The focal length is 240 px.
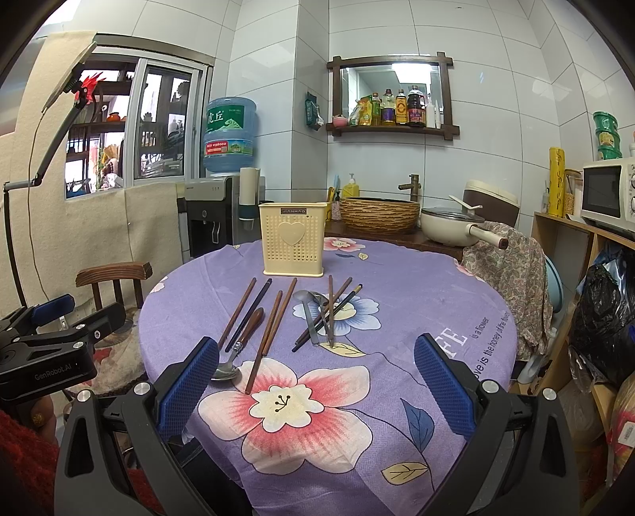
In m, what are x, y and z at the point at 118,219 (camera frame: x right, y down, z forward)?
(-0.873, -0.212, 0.792)

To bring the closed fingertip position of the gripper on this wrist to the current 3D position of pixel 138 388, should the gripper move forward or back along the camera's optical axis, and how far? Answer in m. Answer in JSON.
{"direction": "back", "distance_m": 0.069}

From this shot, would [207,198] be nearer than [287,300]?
No

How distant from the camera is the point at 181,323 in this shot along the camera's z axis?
328 mm

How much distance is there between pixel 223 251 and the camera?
0.691 metres

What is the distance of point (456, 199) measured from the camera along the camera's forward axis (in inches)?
33.98

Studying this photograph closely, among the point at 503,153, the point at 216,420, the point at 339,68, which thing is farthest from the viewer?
the point at 339,68

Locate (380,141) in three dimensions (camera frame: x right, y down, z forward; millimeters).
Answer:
(363, -727, 1243)

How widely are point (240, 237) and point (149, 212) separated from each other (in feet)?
1.590

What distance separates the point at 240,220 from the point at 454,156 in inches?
46.09

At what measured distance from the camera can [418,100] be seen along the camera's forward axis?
97.7 cm

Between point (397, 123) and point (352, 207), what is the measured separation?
0.595m

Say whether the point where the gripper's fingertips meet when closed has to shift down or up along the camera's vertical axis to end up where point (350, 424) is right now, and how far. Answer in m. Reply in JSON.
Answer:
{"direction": "down", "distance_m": 0.100}

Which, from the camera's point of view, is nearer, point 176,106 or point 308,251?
point 308,251

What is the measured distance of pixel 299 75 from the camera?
0.971 meters

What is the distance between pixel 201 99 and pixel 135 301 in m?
1.137

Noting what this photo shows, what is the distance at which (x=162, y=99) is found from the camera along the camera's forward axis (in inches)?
34.72

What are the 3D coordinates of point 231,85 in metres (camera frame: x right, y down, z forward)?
(-0.520, -1.104, 1.108)

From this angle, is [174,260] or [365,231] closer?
[365,231]

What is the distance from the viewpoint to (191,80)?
0.928 m

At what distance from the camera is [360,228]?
1.035 m

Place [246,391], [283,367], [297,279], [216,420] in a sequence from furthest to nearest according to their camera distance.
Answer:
[297,279], [283,367], [246,391], [216,420]

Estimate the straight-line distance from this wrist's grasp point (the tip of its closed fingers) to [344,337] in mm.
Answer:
201

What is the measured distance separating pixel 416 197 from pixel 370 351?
110.8 centimetres

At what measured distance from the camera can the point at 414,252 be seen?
717 mm

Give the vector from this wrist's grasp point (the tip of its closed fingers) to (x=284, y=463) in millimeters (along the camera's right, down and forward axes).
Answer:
(-28, 123, 22)

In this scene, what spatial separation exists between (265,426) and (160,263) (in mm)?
1148
